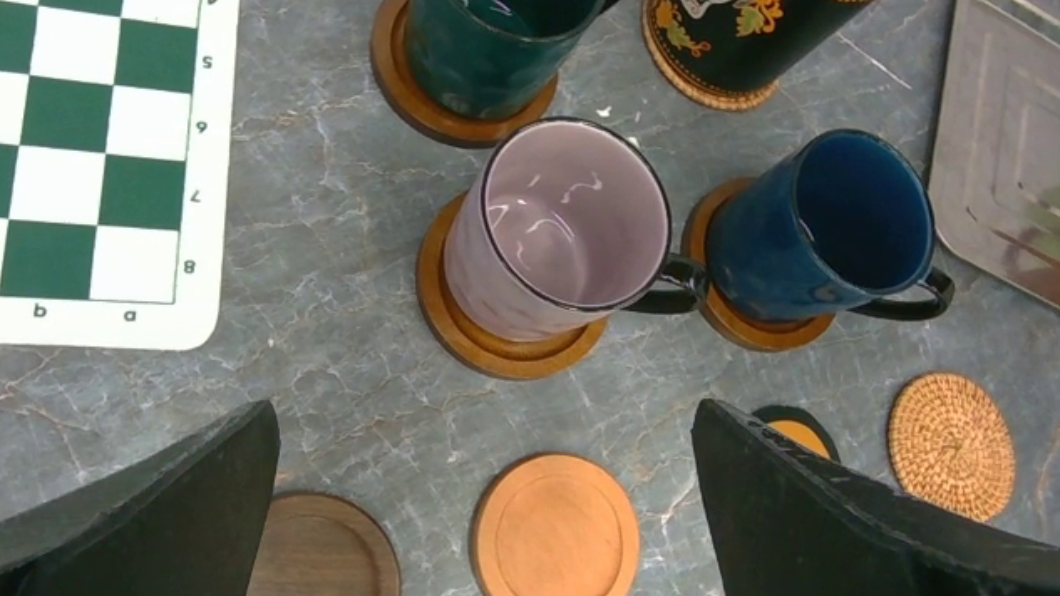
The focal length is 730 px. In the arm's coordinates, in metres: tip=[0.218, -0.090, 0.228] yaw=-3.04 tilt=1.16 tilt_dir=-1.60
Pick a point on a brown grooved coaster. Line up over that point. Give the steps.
Brown grooved coaster: at (948, 432)
Where the gripper would land: (363, 476)
Gap right in the picture ≈ 0.369 m
Gap up in the picture ≈ 0.032 m
Picture right, in the arm's axes = (cos(yaw), sin(yaw)) = (cos(-3.04), sin(-3.04)) = (-0.995, -0.101)
Picture up, in the arm's axes = (-sin(yaw), cos(yaw)) = (0.101, -0.995)
Move = gap right * picture right + gap up * picture up = 0.369 * (-0.995, -0.101) + 0.032 * (0.101, -0.995) = (-0.364, -0.069) m
Goal = tip + move = (0.218, -0.090) + (-0.364, -0.069) = (-0.146, -0.159) m
Distance to move = sqrt((-0.364)^2 + (-0.069)^2) = 0.370 m
Lined up before the move (within 0.02 m)? 0.370 >= 0.02, so no
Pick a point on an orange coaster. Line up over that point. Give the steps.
Orange coaster: at (553, 521)
Where the gripper would land: (363, 476)
Gap right in the picture ≈ 0.097 m
Gap up in the picture ≈ -0.021 m
Picture right, in the arm's axes = (cos(yaw), sin(yaw)) = (cos(-3.04), sin(-3.04)) = (-0.995, -0.101)
Picture up, in the arm's axes = (-sin(yaw), cos(yaw)) = (0.101, -0.995)
Move = gap right * picture right + gap up * picture up = 0.097 * (-0.995, -0.101) + (-0.021) * (0.101, -0.995) = (-0.099, 0.011) m
Goal = tip + move = (0.218, -0.090) + (-0.099, 0.011) = (0.119, -0.079) m
Distance to move = sqrt((-0.099)^2 + 0.011^2) = 0.100 m
Lined up before the move (within 0.02 m)? 0.100 >= 0.02, so no
